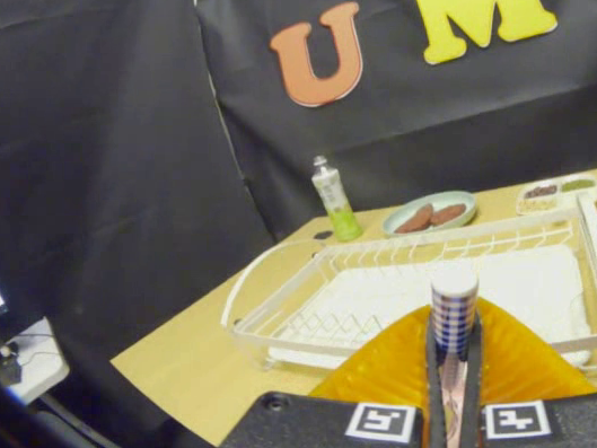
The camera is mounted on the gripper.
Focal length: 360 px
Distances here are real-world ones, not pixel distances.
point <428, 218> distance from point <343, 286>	262 mm
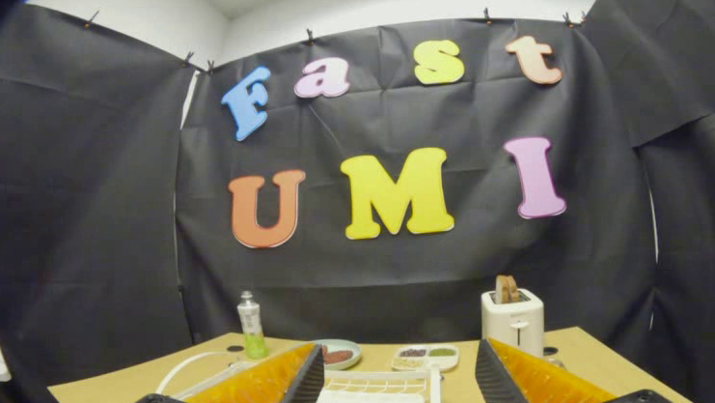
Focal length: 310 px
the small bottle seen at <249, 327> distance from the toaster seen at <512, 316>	637 mm
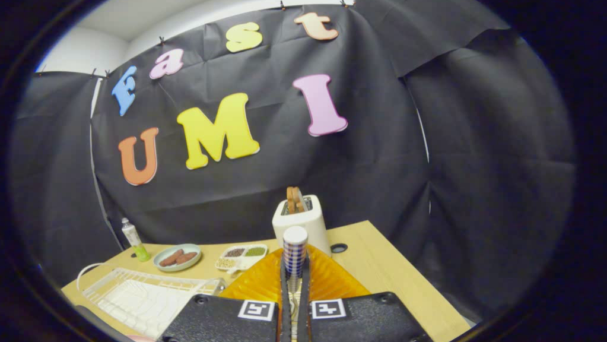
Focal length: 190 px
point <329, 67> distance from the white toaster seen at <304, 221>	742 mm
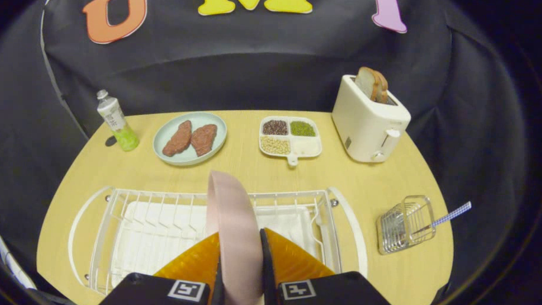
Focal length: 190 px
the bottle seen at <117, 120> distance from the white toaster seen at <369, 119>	595 mm
